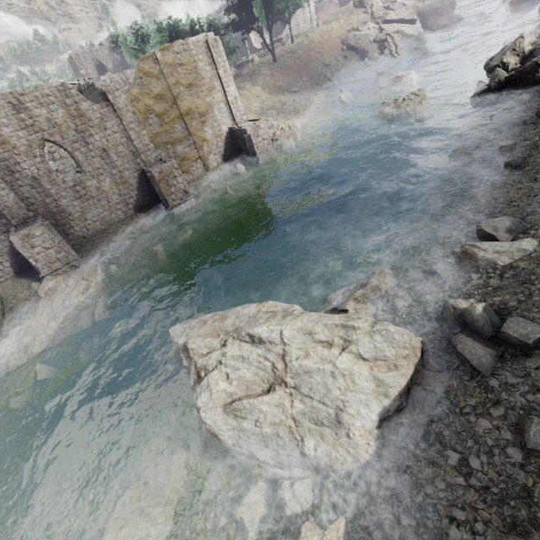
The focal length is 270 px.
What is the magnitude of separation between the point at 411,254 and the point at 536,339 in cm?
578

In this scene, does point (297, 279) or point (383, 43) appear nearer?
point (297, 279)

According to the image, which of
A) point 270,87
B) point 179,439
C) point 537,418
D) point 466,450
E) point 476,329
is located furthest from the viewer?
point 270,87

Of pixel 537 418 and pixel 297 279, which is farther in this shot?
pixel 297 279

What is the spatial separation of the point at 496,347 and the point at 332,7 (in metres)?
82.1

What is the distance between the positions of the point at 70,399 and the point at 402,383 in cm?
1428

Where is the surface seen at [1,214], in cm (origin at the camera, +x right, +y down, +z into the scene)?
(-1812, -373, 1844)

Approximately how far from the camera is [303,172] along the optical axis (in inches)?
897

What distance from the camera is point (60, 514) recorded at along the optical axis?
30.4 ft

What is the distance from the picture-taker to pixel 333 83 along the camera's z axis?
38057 millimetres

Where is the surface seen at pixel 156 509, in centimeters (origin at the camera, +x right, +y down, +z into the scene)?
(-343, 723, 827)

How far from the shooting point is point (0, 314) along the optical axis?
1689cm

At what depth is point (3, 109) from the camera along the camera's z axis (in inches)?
669

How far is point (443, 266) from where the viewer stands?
32.9 ft

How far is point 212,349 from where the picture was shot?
8.49 metres

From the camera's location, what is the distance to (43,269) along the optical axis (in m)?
18.5

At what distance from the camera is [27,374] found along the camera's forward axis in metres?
14.4

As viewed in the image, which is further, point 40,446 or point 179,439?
point 40,446

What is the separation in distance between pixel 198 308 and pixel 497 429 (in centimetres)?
1264

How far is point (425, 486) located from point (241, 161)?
2632 centimetres

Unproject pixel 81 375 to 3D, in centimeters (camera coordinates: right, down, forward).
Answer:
(-938, 525, 1358)

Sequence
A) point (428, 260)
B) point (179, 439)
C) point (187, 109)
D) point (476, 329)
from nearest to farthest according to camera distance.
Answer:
point (476, 329) < point (179, 439) < point (428, 260) < point (187, 109)

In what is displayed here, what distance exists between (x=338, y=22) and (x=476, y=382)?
6324cm
